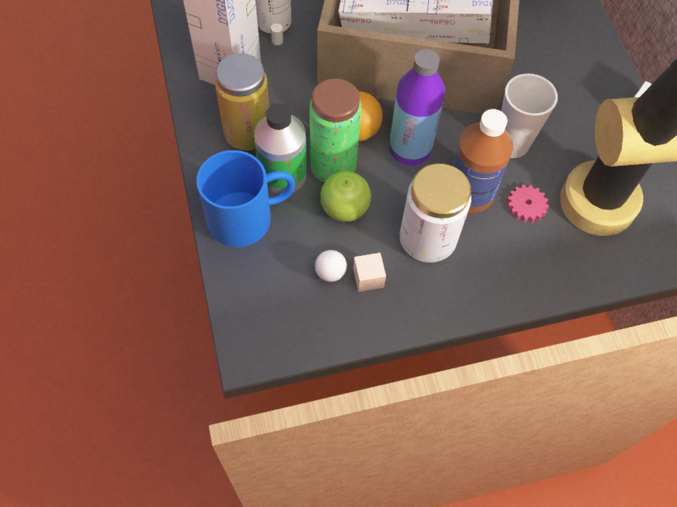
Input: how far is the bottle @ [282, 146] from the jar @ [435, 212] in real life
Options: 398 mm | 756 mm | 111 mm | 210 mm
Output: 210 mm
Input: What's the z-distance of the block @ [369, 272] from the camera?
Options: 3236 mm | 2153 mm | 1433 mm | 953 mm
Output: 953 mm
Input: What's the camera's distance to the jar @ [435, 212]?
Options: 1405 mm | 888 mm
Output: 888 mm
